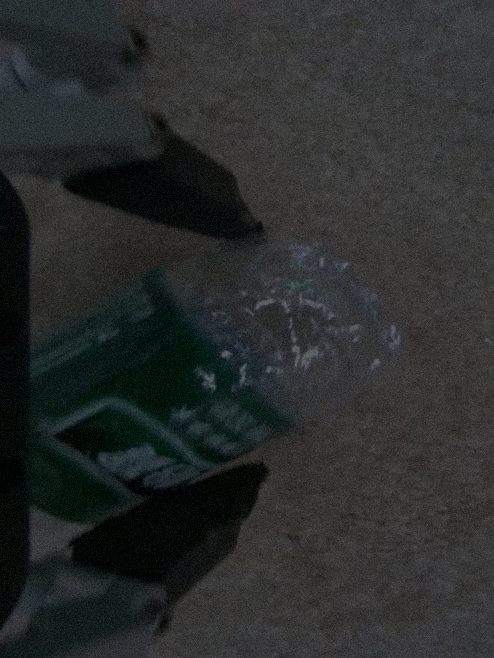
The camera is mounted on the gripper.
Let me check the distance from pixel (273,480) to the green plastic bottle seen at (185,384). 0.066 metres
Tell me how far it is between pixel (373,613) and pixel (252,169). 0.187 metres
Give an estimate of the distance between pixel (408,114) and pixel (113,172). 0.099 metres
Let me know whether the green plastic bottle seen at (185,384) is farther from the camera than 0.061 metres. Yep
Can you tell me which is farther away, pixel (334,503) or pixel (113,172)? Pixel (334,503)
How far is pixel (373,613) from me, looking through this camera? 0.139 metres
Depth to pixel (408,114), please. 0.131 metres
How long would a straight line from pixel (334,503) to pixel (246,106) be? 0.162 metres
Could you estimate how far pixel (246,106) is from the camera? 0.131 metres
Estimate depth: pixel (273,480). 0.137 metres
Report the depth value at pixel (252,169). 0.132 metres
